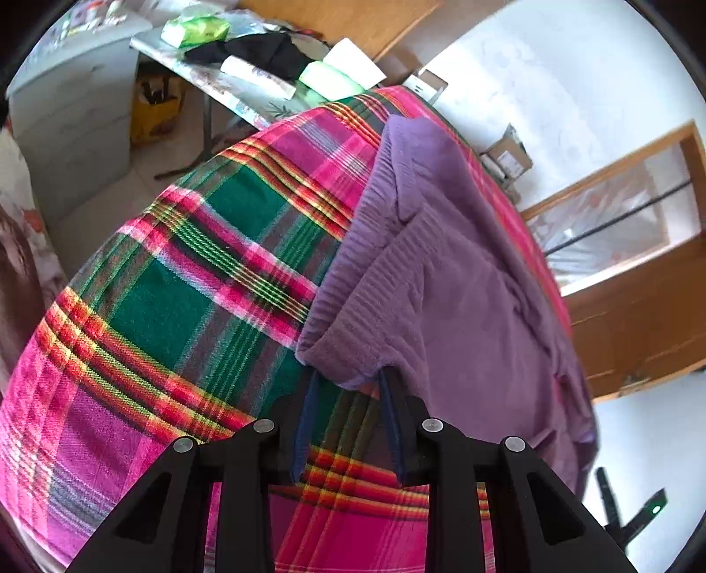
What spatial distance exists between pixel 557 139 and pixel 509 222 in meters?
1.093

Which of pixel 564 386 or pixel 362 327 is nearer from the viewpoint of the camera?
pixel 362 327

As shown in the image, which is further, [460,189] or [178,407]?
[460,189]

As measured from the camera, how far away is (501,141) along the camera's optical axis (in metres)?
0.998

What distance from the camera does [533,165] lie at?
105.1 cm

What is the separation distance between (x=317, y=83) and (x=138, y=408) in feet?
1.961

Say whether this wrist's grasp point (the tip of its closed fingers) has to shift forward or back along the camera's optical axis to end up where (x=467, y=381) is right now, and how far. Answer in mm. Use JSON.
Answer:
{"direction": "forward", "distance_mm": 62}

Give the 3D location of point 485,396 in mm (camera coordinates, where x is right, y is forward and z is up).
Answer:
(114, 203, -79)

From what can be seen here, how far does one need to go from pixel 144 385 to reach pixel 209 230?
0.255ft

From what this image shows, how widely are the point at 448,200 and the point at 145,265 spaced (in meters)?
0.260

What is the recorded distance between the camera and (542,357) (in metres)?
0.306

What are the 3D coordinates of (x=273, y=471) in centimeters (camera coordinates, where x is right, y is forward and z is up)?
(-2.2, 6.5, -4.8)

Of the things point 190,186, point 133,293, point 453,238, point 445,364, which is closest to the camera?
point 133,293

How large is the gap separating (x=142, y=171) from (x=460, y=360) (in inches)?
43.68

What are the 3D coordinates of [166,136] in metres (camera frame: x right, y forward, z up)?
(-0.759, 0.756, 0.684)

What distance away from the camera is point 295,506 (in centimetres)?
9.9

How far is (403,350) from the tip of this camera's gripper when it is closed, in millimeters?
33

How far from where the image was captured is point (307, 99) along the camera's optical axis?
41.0cm

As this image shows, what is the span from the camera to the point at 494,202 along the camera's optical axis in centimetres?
41.3

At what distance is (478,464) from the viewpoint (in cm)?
6.6

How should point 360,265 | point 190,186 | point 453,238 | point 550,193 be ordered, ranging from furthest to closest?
point 550,193, point 453,238, point 360,265, point 190,186

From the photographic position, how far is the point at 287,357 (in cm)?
12.5

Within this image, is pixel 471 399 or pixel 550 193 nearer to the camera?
pixel 471 399

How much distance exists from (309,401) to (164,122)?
45.09 inches

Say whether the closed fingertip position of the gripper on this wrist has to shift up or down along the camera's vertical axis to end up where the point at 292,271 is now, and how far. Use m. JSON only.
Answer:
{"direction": "up", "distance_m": 0.052}

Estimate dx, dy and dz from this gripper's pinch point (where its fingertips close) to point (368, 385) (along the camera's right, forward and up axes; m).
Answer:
(0.009, 0.015, -0.011)

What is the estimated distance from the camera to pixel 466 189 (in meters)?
0.248
